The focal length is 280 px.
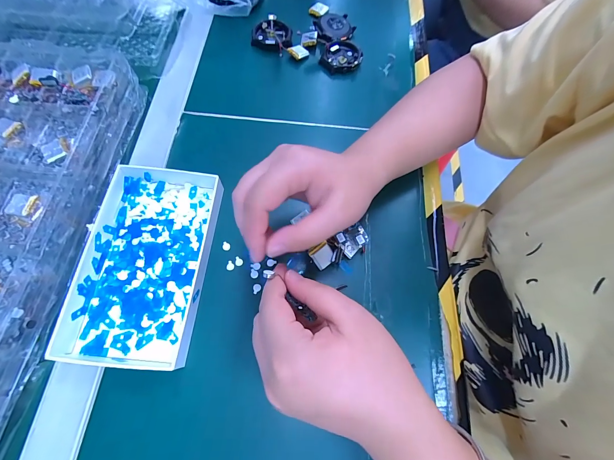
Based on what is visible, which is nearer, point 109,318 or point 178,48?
point 109,318

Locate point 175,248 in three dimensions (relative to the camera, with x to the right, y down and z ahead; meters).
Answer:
(-0.126, 0.018, 0.271)

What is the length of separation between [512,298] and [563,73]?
0.177 meters

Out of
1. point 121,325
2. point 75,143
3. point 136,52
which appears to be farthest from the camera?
point 136,52

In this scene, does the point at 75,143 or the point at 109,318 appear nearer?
the point at 109,318

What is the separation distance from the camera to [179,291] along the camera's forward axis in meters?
0.260

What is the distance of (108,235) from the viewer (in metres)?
0.268

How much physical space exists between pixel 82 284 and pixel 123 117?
0.600 feet

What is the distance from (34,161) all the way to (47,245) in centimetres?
8.4

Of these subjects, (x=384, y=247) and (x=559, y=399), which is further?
(x=384, y=247)

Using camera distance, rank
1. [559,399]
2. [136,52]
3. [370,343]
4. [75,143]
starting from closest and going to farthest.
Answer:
[370,343] → [559,399] → [75,143] → [136,52]

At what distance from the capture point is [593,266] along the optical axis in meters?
0.190

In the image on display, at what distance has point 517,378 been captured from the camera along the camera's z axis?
0.745 feet

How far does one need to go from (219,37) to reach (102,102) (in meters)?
0.175

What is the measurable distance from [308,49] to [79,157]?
11.66 inches

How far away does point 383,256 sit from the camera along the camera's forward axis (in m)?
0.280

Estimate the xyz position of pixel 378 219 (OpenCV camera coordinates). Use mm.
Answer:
(73, -10, 287)

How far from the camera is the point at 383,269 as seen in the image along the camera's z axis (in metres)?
0.276

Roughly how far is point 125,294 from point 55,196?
4.47 inches

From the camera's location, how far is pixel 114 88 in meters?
0.295

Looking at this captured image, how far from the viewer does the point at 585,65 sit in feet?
0.622

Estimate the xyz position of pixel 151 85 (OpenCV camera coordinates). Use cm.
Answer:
(-19.4, -18.1, 35.4)

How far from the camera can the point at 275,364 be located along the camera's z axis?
147 mm
